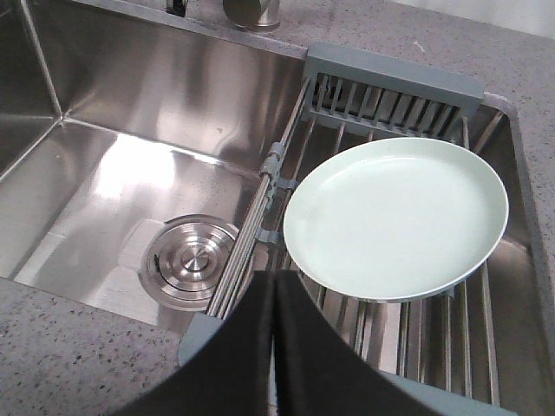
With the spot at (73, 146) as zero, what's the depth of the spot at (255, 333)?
-21.2in
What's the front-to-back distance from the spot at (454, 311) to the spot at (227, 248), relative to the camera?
7.3in
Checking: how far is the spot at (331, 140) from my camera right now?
21.2in
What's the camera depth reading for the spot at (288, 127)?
16.8in
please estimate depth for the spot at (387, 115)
20.1in
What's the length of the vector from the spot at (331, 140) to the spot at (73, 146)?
14.4in
